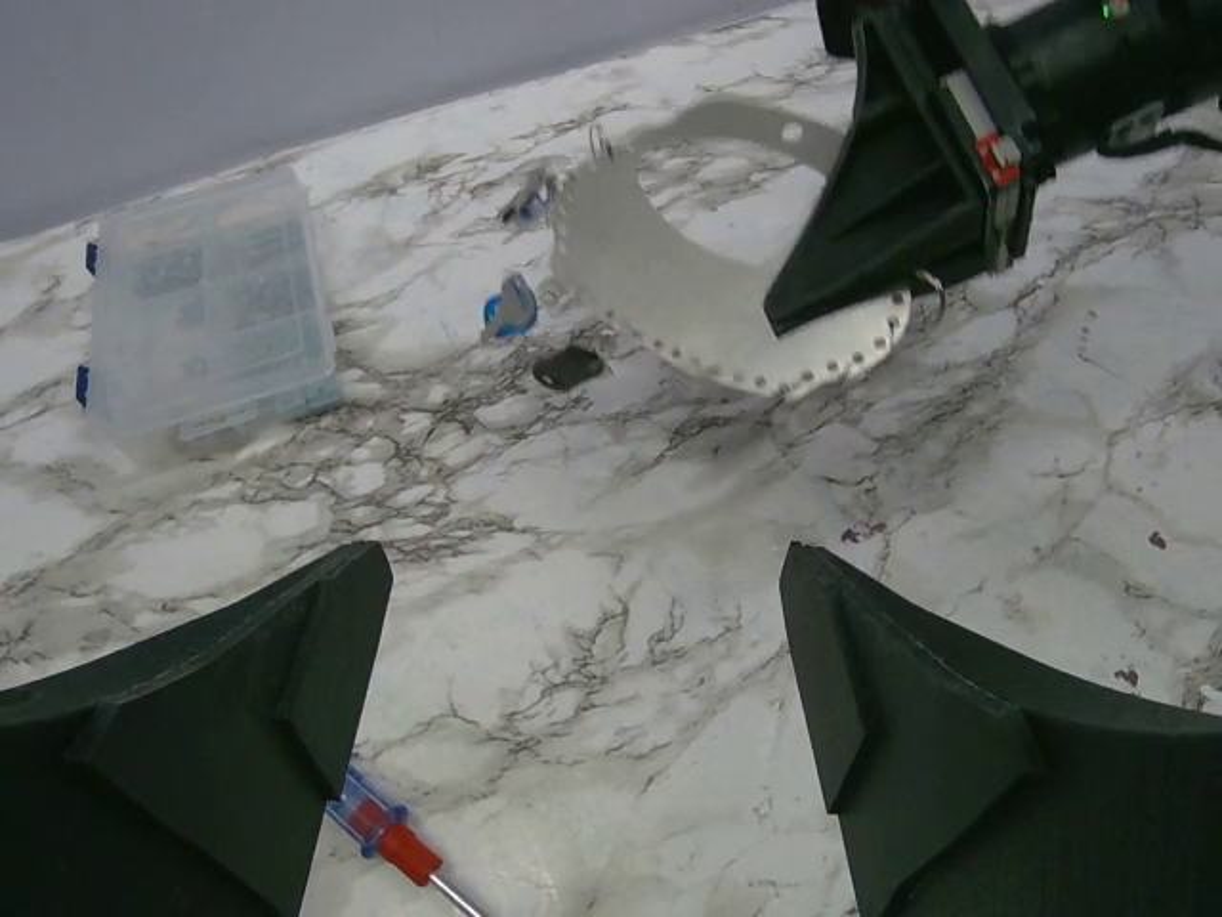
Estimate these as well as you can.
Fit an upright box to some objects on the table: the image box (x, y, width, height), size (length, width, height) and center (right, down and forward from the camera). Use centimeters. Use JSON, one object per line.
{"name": "small blue gray part", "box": [483, 273, 55, 67], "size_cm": [3.6, 3.0, 1.9], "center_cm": [-6.6, -9.7, 48.2]}

